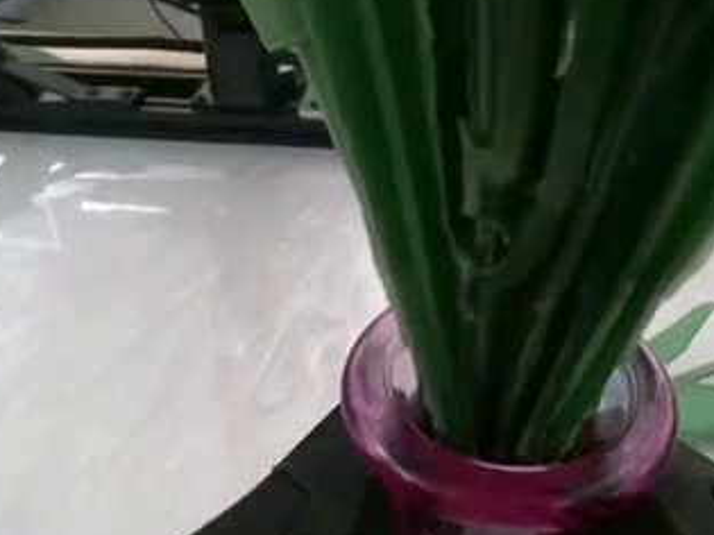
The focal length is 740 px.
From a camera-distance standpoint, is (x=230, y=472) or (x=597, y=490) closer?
(x=597, y=490)

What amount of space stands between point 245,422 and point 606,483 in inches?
7.98

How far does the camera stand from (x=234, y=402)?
269 mm

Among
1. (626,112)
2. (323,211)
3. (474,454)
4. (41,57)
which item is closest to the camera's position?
(626,112)

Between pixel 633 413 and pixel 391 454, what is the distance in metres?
0.028

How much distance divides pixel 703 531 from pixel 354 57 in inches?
1.97

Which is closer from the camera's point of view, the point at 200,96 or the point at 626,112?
the point at 626,112

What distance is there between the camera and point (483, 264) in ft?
0.210

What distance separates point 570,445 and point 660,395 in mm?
15

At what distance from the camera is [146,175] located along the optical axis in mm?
411

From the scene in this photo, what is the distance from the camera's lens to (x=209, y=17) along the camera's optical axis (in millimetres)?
412

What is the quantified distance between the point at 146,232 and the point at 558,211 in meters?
0.327

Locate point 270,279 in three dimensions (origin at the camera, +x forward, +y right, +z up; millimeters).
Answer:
(330, -37, -6)

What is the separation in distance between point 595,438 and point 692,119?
44mm

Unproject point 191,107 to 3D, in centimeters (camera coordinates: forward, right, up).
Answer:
(44.1, -9.6, 9.4)

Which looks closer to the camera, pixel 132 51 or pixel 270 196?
pixel 270 196

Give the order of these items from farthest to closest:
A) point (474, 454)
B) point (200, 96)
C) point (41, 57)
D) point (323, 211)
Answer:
point (41, 57), point (200, 96), point (323, 211), point (474, 454)

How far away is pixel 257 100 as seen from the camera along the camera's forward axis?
0.434m

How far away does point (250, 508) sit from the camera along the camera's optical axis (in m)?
0.066

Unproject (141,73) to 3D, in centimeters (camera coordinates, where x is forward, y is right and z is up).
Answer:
(47.9, -13.6, 12.3)

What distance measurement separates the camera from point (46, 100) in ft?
1.457

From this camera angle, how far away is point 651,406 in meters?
0.080

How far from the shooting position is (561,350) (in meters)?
0.066
